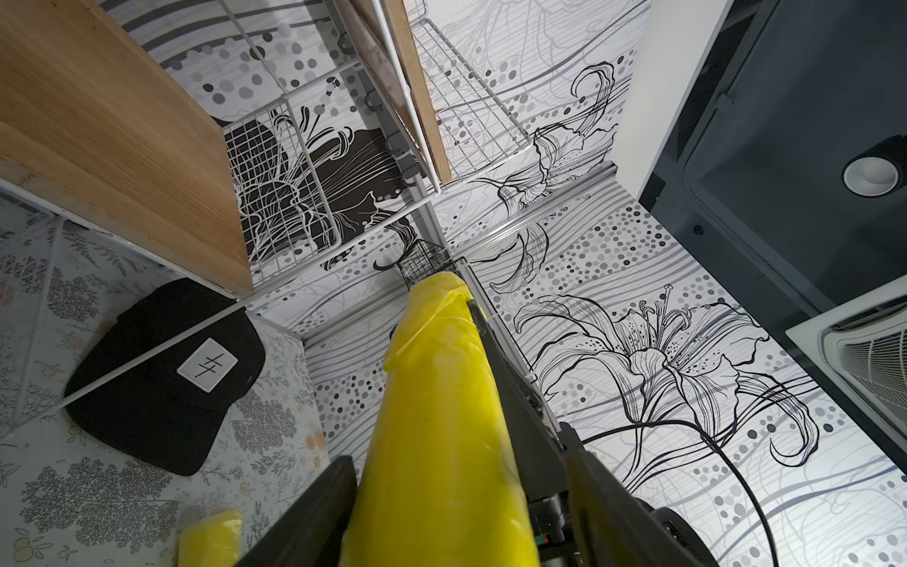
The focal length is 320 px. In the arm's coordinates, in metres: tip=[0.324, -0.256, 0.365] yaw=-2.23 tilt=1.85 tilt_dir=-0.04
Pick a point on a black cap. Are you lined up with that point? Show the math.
Black cap: at (166, 372)
Going straight down, the gripper lands: below the image
Offset right in the image ≈ -0.168 m
Offset up in the image ≈ 0.280 m
Image right, in the arm's axes = (cos(yaw), sin(yaw)) = (cos(-2.23), sin(-2.23)) = (-0.612, -0.790)
Image up, in the arm's axes = (-sin(yaw), cos(yaw)) = (0.790, -0.612)
Move = offset right × image right + offset up × image up = -0.168 × (-0.612, -0.790) + 0.280 × (0.790, -0.612) = (0.324, -0.039) m
New position = tip + move = (0.324, -0.256) + (0.324, -0.039) = (0.648, -0.295) m
Length of the move = √(0.324² + (-0.039)²) = 0.326 m
Lined up (within 0.02 m)? 0.326 ≥ 0.02, so no
